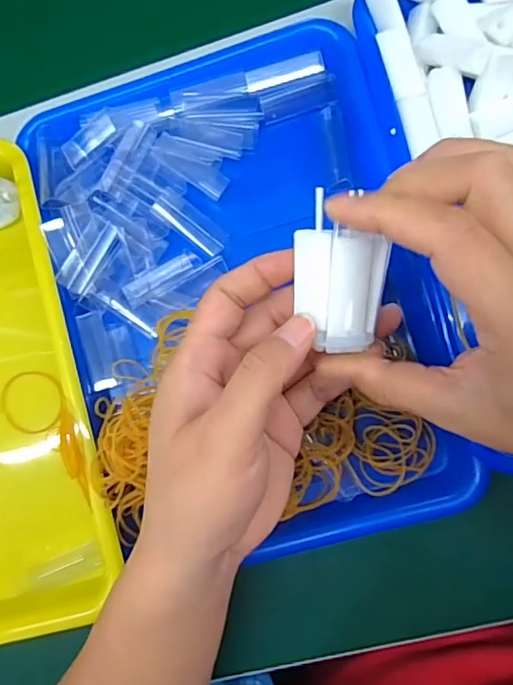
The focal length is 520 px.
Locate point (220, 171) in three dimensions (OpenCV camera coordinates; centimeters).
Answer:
(-2.5, -12.1, 36.5)

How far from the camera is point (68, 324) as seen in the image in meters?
0.349

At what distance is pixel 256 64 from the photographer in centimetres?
35.3

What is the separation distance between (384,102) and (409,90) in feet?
0.063

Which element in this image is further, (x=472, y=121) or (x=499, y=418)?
(x=472, y=121)

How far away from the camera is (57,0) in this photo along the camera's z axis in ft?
1.943

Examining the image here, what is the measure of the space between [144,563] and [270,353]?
122 millimetres

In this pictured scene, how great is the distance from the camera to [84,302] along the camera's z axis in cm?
35.8

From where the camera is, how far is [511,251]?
0.644 feet

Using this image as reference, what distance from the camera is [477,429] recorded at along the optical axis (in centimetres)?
23.3

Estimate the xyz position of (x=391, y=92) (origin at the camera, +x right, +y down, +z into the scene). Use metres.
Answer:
(0.086, -0.160, 0.331)

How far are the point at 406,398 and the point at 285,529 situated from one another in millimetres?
146

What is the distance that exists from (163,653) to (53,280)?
235 millimetres

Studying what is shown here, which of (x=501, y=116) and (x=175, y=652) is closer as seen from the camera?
(x=175, y=652)

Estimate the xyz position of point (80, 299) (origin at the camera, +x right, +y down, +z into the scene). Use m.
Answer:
(-0.121, -0.030, 0.356)

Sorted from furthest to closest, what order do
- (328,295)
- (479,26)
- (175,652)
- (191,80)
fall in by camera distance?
(191,80) → (479,26) → (175,652) → (328,295)

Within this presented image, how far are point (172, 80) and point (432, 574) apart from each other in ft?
1.266

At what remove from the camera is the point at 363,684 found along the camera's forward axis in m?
0.369

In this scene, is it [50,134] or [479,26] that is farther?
[50,134]

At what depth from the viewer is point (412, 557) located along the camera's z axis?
1.191 feet

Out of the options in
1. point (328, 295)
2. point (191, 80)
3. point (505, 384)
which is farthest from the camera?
point (191, 80)

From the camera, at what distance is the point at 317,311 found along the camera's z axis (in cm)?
24.4
